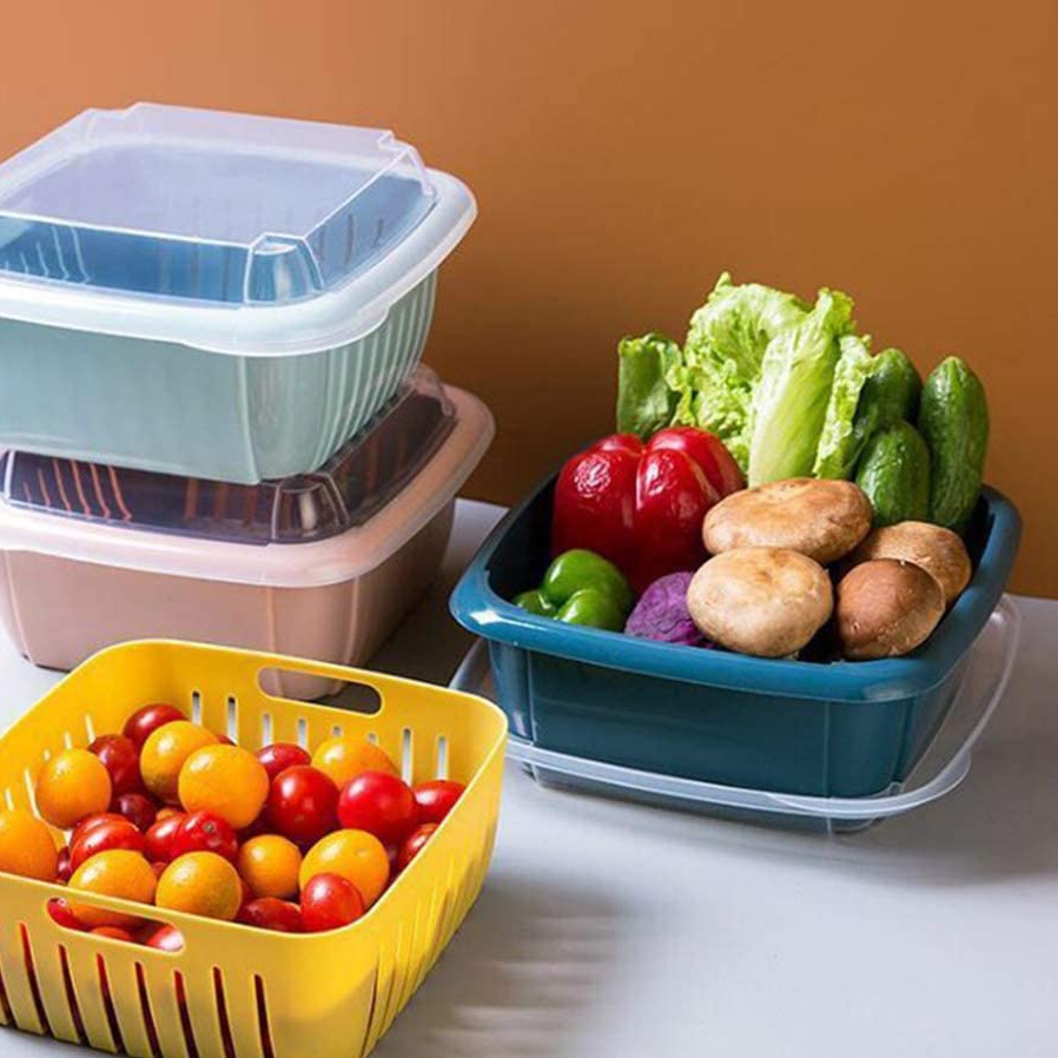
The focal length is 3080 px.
what depth is the clear plastic lid at column 197, row 230 at
Measure in m. Return JSON.

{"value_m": 1.42}

Estimate how far from the lens the cherry tomato pile at column 216, row 831 is. Measure in m. Return JSON.

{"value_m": 1.22}

Estimate depth: the pink plastic container at column 225, row 544. Measure in m. Return JSON.

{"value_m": 1.37}

Find out if the clear plastic base tray at column 794, row 807 is farther than 2m from the camera
Return JSON.

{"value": false}

